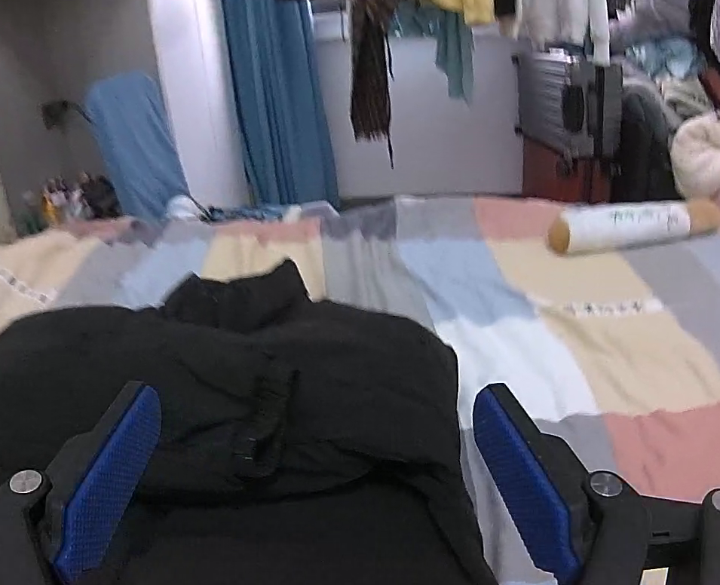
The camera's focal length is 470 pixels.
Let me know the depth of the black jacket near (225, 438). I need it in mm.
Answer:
The depth is 351 mm.
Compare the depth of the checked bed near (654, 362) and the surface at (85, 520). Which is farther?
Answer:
The checked bed near (654, 362) is more distant.
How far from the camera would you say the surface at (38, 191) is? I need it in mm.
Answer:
Looks like 1202 mm.
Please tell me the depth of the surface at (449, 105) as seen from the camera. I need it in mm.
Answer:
Estimated at 2079 mm.
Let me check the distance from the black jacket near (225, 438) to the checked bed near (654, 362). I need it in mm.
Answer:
It's about 507 mm.
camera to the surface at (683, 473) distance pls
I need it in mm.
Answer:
361 mm from the camera.
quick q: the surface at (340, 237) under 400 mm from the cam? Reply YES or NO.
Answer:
NO
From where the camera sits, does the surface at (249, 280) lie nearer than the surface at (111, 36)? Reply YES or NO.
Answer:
YES
